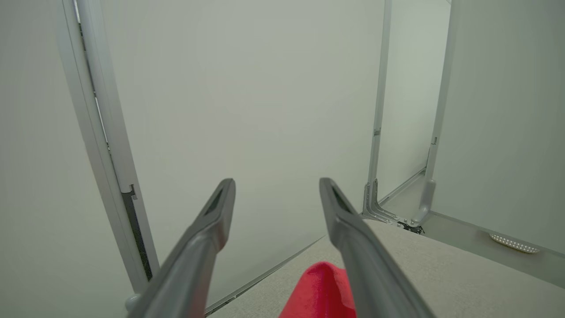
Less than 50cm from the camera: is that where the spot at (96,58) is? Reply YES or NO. YES
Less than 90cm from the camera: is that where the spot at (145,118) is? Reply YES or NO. YES
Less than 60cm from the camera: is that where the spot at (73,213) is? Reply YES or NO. YES
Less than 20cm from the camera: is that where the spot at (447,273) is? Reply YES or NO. NO
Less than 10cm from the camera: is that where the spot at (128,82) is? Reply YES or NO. NO
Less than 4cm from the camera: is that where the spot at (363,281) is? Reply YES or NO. NO
